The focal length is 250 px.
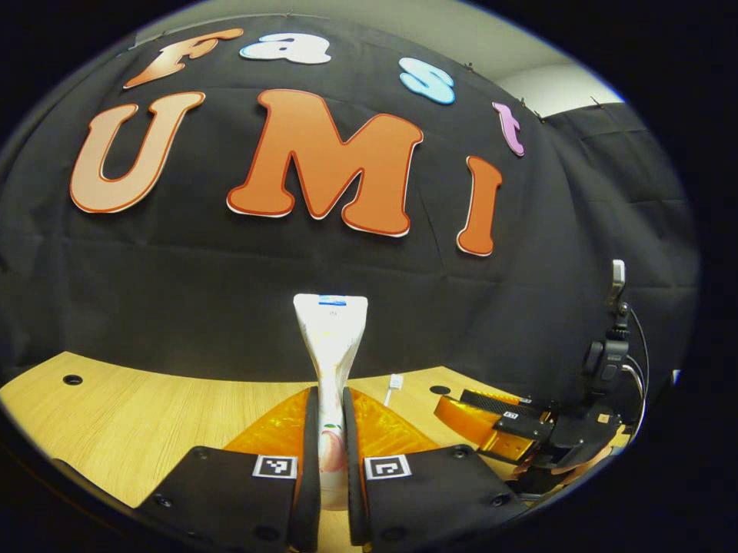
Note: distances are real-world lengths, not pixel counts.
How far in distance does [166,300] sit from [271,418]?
1.410 feet

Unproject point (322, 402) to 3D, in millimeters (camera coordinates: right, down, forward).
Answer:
(-21, 72, 108)

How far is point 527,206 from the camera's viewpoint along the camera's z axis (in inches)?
28.19

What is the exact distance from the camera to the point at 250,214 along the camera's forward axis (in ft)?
1.271

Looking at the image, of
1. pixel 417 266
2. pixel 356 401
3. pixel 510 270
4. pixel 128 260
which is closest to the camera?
pixel 356 401

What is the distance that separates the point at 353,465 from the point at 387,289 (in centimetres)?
50.7

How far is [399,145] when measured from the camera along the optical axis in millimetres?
486

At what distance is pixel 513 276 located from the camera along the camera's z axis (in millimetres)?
748

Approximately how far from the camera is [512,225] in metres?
0.697

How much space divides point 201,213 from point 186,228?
1.64 inches

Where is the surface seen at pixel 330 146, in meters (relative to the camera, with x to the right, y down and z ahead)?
(-0.066, -0.294, 0.421)

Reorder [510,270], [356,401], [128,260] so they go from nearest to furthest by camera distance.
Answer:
1. [356,401]
2. [128,260]
3. [510,270]

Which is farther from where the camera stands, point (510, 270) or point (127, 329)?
point (510, 270)

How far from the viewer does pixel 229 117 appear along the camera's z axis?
0.320m

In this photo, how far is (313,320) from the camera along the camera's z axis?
0.451 feet

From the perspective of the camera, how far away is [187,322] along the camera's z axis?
379mm

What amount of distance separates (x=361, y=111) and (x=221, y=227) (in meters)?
0.411

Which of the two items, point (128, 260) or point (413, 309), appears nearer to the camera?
point (128, 260)

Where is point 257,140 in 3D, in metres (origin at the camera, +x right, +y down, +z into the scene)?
(-0.193, -0.292, 0.359)

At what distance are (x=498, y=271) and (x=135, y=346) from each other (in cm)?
101.0

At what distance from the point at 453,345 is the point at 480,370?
6.15 inches

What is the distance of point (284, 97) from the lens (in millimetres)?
354

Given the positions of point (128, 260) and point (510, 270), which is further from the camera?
point (510, 270)
